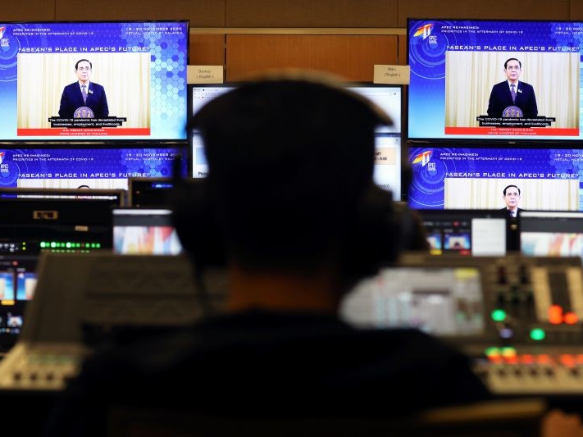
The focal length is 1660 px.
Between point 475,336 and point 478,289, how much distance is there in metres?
0.12

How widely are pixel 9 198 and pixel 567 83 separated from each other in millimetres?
5437

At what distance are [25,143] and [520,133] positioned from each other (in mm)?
3053

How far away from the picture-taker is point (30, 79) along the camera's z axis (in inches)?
404

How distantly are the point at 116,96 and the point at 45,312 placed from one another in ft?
23.0

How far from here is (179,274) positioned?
3339mm

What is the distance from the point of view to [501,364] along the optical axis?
3087mm

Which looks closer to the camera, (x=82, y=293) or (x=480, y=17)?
(x=82, y=293)

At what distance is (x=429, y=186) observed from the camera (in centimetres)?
1016

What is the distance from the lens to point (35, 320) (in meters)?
3.28

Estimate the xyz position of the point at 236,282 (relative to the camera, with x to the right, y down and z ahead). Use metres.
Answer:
(-0.06, 0.06, 1.66)

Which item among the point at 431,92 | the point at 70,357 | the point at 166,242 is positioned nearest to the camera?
the point at 70,357

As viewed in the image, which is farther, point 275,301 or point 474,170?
point 474,170

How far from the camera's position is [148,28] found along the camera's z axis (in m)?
10.2

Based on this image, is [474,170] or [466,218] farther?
[474,170]

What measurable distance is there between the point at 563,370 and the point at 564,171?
7169 mm

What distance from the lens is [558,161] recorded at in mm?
10121

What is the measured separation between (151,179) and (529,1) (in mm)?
5807

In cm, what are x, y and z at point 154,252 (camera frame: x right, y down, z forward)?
(-41, 10, 502)

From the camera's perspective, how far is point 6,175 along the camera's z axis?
10.4 metres

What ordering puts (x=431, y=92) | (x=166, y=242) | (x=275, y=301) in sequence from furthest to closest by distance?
1. (x=431, y=92)
2. (x=166, y=242)
3. (x=275, y=301)

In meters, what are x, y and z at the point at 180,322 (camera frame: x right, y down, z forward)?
(-0.21, 0.20, 3.18)

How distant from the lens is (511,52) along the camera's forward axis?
1011cm
